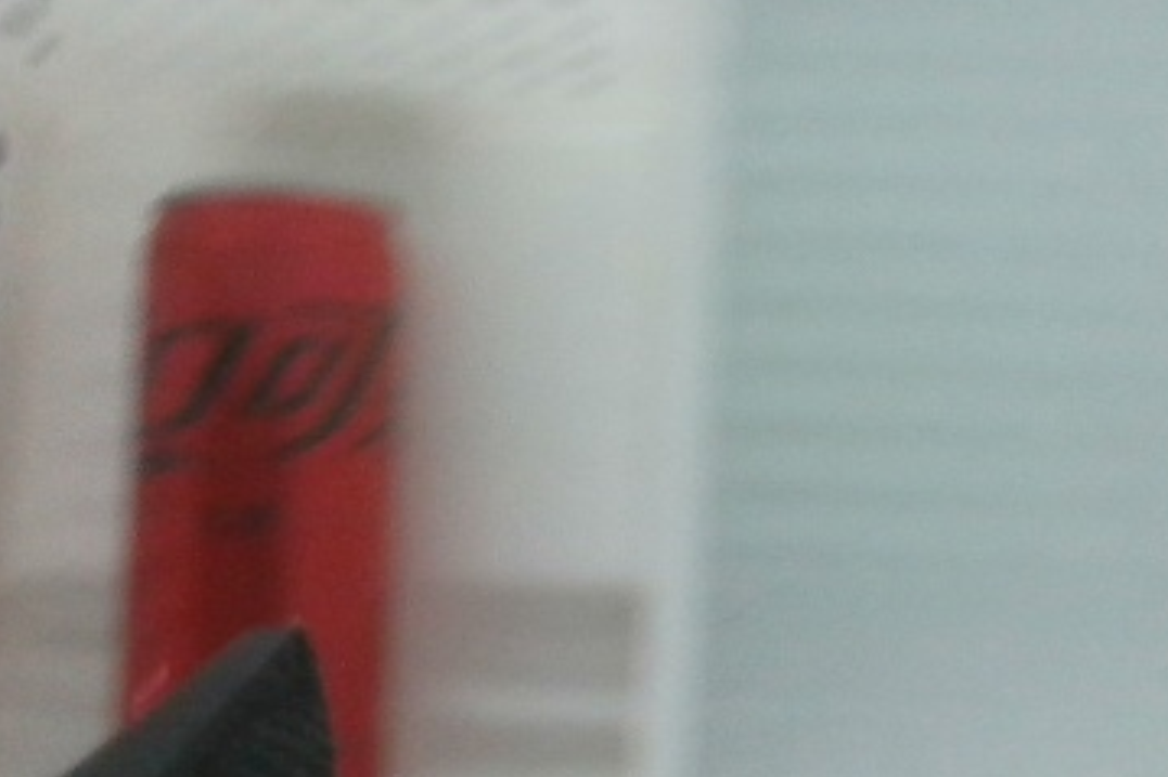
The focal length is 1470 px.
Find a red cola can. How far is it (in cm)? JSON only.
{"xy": [274, 281], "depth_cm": 28.2}
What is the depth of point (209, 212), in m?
0.28
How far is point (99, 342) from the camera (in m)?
0.35
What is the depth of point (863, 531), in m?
0.37
